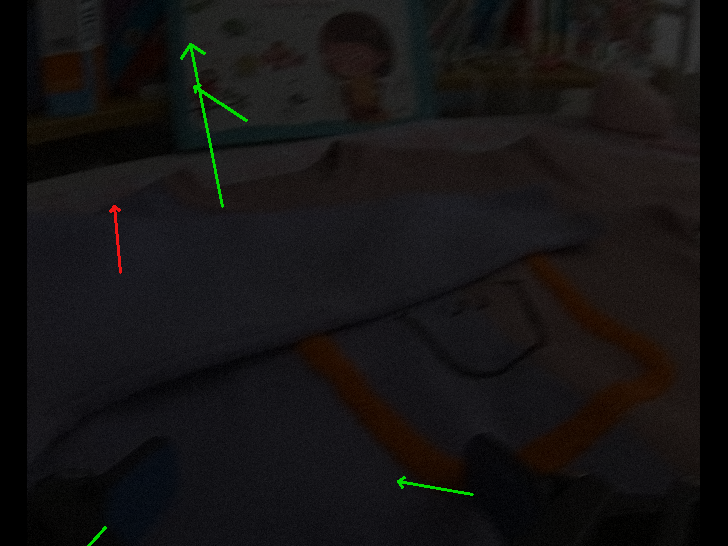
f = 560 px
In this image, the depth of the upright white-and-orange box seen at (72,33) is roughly 0.386 meters.
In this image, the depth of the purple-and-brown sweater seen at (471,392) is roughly 0.195 meters.
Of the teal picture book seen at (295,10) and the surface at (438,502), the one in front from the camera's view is the surface at (438,502).
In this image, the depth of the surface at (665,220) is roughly 0.332 meters.
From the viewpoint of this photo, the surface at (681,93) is 0.693 meters away.
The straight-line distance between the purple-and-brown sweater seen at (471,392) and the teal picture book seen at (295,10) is 0.396 meters.
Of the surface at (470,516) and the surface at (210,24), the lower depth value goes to the surface at (470,516).
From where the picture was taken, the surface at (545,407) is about 0.185 meters away.
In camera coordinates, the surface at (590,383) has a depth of 0.192 meters.
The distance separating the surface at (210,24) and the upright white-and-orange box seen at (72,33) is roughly 0.118 meters.
